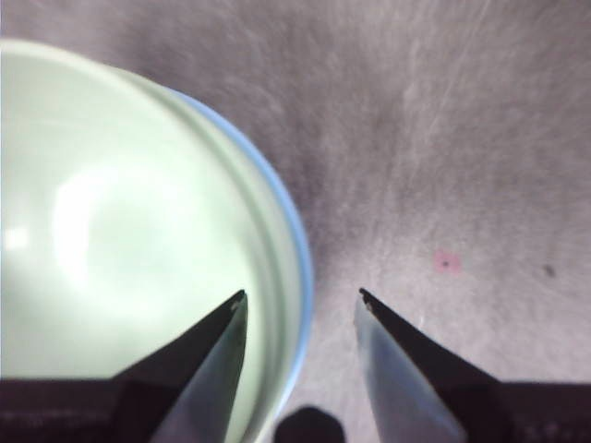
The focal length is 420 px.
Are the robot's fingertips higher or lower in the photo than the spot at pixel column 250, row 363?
In the photo, the robot's fingertips appear higher than the spot at pixel column 250, row 363.
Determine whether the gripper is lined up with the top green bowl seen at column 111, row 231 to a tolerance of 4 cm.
No
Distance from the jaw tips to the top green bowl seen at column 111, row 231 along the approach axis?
I'd say 5.5 cm.
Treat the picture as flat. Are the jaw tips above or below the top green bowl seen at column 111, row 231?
The jaw tips appear below the top green bowl seen at column 111, row 231 in the picture.
